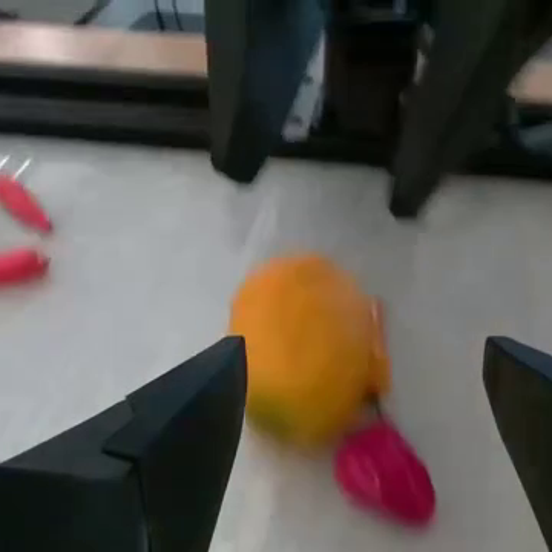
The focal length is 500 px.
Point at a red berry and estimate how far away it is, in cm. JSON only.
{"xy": [384, 469], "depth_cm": 16.5}
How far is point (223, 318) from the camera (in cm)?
22.5
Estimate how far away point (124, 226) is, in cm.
26.6
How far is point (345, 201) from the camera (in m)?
0.28
